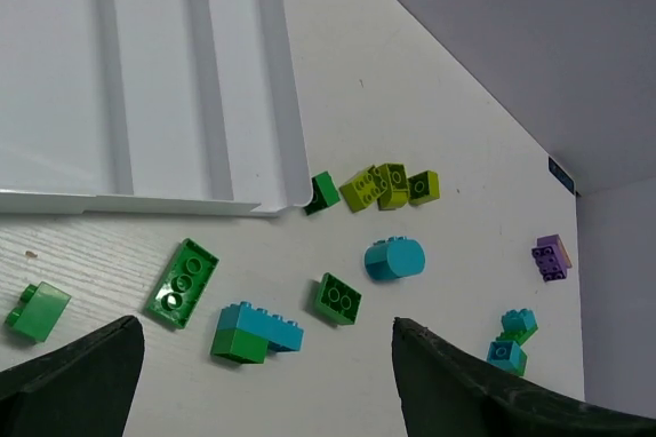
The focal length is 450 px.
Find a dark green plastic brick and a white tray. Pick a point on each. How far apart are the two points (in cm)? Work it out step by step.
Dark green plastic brick: at (337, 301), depth: about 42.3 cm
White tray: at (70, 105), depth: about 31.9 cm
Gap in the image plane: about 25.1 cm
Depth gap = 42.3 - 31.9 = 10.4 cm
Distance = sqrt(gap in the image plane^2 + depth gap^2) = sqrt(25.1^2 + 10.4^2) = 27.2 cm
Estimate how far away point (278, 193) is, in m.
0.422
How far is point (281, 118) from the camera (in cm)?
43.1
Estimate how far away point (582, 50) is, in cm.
62.0
